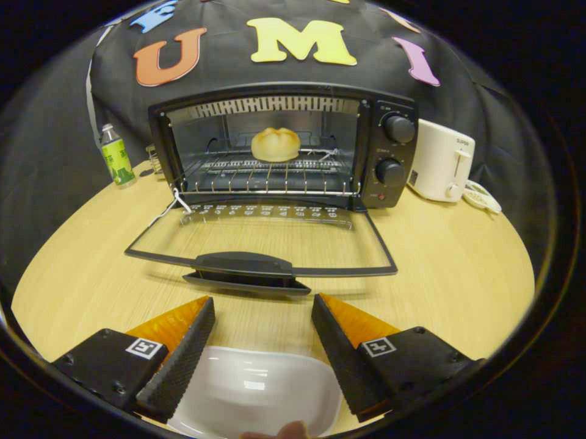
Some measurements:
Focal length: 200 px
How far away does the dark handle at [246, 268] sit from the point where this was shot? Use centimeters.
13.7cm
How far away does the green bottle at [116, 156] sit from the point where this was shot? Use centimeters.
29.8cm
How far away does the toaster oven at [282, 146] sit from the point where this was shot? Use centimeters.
24.4cm
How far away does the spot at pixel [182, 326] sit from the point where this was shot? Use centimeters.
8.6cm
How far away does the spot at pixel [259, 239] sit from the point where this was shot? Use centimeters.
23.2cm
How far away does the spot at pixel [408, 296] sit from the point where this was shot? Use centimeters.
17.2cm
